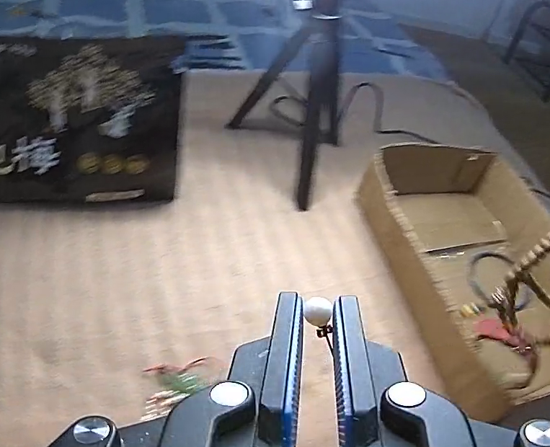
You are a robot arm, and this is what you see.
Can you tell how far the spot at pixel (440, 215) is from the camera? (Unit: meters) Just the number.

0.439

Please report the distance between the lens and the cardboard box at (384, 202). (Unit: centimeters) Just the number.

36.8

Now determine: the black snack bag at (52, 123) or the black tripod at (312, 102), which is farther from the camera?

black tripod

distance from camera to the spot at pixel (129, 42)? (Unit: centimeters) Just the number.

28.7

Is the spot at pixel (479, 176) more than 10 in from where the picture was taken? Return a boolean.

true

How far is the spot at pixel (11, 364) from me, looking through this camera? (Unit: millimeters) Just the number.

257

